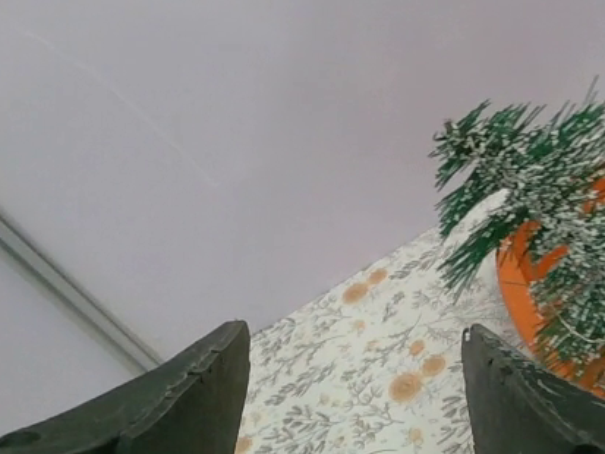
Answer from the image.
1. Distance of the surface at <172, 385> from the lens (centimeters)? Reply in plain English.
Looks like 9.8 cm.
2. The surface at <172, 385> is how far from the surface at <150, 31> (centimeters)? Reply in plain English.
It's about 61.1 cm.
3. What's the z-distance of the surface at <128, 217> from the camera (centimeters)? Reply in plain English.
About 73.9 cm.
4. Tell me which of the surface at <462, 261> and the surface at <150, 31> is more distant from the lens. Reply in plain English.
the surface at <150, 31>
